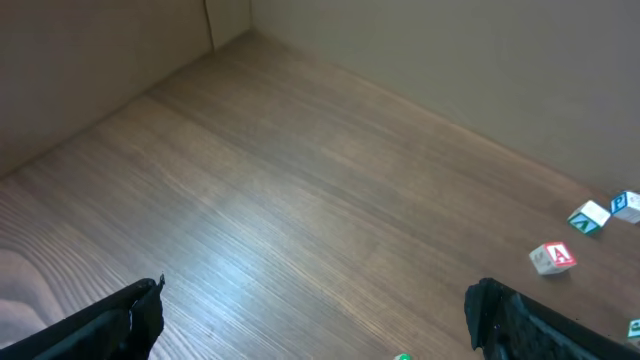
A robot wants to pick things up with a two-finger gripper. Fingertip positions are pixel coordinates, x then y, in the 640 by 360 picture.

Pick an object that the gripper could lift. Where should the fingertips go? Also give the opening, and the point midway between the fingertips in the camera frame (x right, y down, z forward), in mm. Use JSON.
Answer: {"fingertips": [[532, 235], [567, 288]], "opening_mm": 72, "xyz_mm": [292, 102, 411]}

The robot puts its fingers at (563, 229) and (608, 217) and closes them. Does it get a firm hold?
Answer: Yes

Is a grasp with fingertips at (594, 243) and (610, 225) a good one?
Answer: No

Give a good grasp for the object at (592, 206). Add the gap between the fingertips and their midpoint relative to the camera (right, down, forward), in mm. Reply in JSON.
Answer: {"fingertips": [[569, 209], [598, 232]], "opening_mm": 44, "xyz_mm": [368, 56, 450]}

